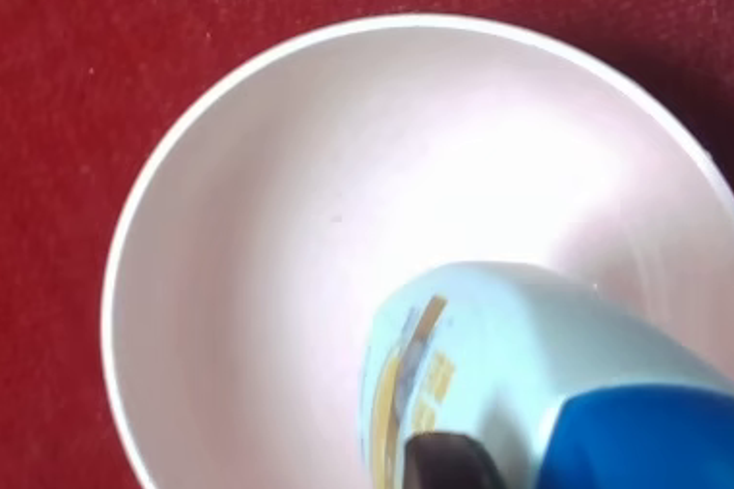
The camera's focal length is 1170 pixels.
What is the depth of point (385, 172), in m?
0.31
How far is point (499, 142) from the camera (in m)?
0.30
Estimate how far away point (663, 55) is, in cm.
29.9
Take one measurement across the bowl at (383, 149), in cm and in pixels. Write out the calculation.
Actual size: about 13.8 cm
Edges: (116, 421), (696, 143)
Size in the image = sqrt((696 - 116)^2 + (421 - 143)^2) = 643 px
